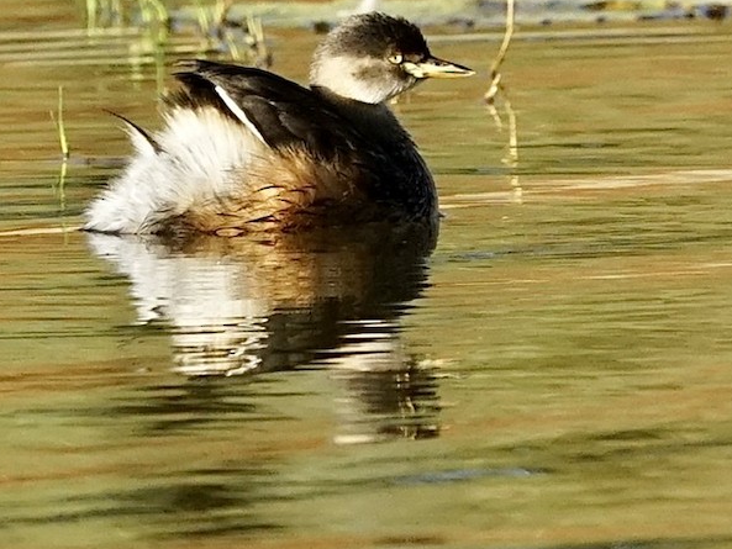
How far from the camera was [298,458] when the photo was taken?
6.33 m

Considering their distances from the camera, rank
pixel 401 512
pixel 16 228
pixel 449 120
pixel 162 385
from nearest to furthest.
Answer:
pixel 401 512, pixel 162 385, pixel 16 228, pixel 449 120

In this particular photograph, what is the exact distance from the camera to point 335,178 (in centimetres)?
948

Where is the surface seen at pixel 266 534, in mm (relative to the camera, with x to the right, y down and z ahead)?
(-175, 455, 5747)

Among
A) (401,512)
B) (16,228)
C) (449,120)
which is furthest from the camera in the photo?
(449,120)

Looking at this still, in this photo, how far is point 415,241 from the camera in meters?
9.16

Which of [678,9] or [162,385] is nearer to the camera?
[162,385]

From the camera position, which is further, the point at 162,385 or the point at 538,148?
the point at 538,148

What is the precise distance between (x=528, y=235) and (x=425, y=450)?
2.64 metres

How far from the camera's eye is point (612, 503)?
586 centimetres

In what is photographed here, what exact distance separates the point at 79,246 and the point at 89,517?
3.35 meters

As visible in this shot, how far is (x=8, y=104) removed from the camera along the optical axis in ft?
39.0

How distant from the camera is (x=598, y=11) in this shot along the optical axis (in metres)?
13.4

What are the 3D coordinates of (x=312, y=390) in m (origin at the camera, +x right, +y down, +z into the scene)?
(-0.11, 0.25, 7.01)

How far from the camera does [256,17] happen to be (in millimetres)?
13558

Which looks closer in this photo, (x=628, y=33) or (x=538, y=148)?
(x=538, y=148)

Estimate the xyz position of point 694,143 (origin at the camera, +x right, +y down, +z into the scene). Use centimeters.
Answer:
(103, -41, 1028)

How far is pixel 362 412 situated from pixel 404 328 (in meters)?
1.02

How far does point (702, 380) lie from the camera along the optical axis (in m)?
6.87

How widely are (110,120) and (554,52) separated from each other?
2100 mm

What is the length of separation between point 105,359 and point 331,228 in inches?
83.8

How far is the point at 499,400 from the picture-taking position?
6793 mm

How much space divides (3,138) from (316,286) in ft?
9.20
